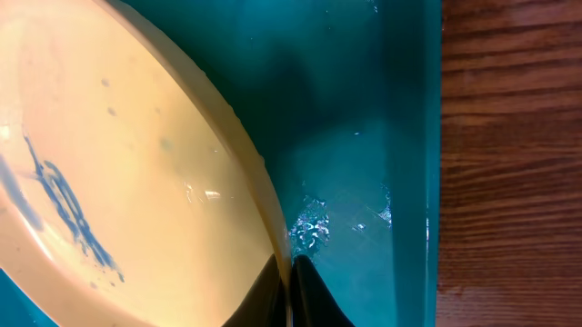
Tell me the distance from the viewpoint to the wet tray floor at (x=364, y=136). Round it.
About 5 inches
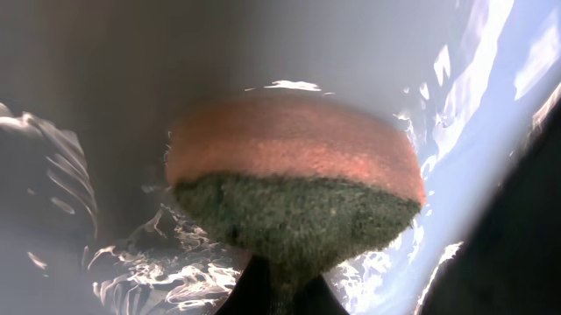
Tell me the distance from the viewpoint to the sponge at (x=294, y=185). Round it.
About 3 inches
